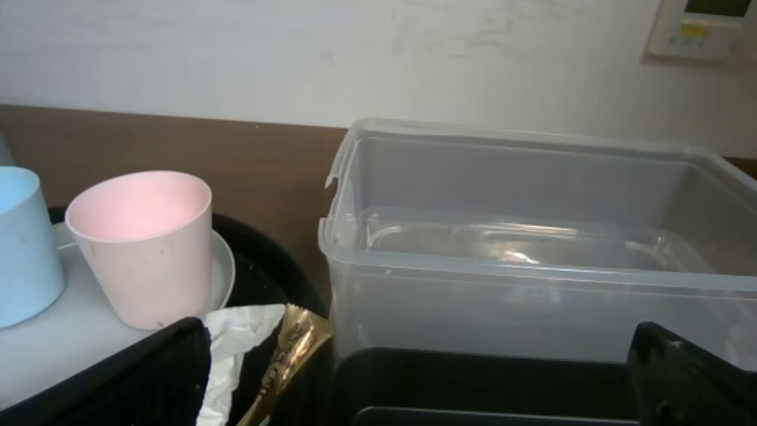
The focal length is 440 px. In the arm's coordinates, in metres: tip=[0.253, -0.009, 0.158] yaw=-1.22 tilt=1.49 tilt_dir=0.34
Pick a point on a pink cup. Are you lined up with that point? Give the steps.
Pink cup: pixel (139, 218)
Spot straight below the gripper: below the picture
Error right in the picture ≈ -0.178 m
Error up in the picture ≈ 0.176 m
Picture right, in the arm's axes = (cos(yaw), sin(yaw)) = (cos(-1.22), sin(-1.22)) = (0.344, -0.939)
Picture up, in the arm's axes = (-sin(yaw), cos(yaw)) = (0.939, 0.344)
Move = error right × picture right + error up × picture up = -0.178 × (0.344, -0.939) + 0.176 × (0.939, 0.344) = (0.104, 0.228) m
Target = tip + move = (0.253, -0.009) + (0.104, 0.228) = (0.357, 0.219) m
Length of the move = √(0.104² + 0.228²) = 0.251 m
Lined up (within 0.02 m)? 0.251 ≥ 0.02, so no
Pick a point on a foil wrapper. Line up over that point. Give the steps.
Foil wrapper: pixel (307, 330)
Spot straight below the gripper: below the picture
Error right in the picture ≈ -0.052 m
Error up in the picture ≈ 0.110 m
Picture right, in the arm's axes = (cos(yaw), sin(yaw)) = (cos(-1.22), sin(-1.22)) = (0.344, -0.939)
Picture up, in the arm's axes = (-sin(yaw), cos(yaw)) = (0.939, 0.344)
Move = error right × picture right + error up × picture up = -0.052 × (0.344, -0.939) + 0.110 × (0.939, 0.344) = (0.085, 0.087) m
Target = tip + move = (0.253, -0.009) + (0.085, 0.087) = (0.338, 0.078) m
Length of the move = √(0.085² + 0.087²) = 0.122 m
Lined up before the move (within 0.02 m)? 0.122 ≥ 0.02, so no
